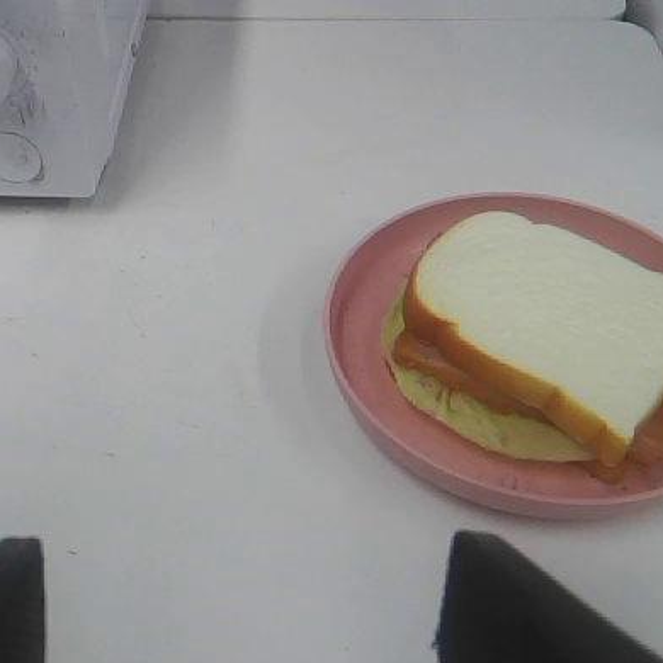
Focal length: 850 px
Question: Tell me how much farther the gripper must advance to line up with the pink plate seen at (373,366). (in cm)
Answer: 30.6 cm along the approach axis.

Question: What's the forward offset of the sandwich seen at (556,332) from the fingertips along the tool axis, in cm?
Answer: Close to 26.7 cm.

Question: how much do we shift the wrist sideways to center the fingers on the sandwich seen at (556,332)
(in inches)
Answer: Probably 5.8 in to the right.

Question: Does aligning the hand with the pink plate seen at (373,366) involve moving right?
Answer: yes

